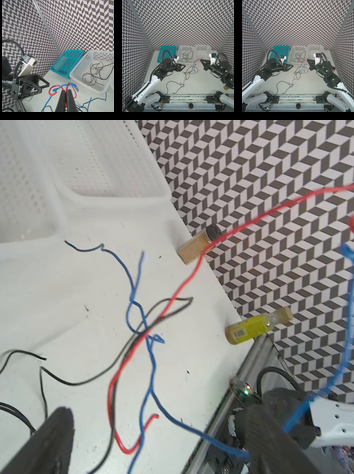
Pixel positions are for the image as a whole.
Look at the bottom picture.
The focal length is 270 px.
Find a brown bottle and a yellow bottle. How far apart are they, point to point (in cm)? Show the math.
Brown bottle: at (196, 245), depth ≈ 62.7 cm
Yellow bottle: at (256, 329), depth ≈ 59.0 cm
Difference across the image ≈ 20.9 cm
Depth difference = 62.7 − 59.0 = 3.7 cm
Distance = √(difference across the image² + depth difference²) = √(20.9² + 3.7²) = 21.2 cm
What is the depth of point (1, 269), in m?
0.38
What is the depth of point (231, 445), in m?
0.47
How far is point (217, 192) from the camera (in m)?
0.74
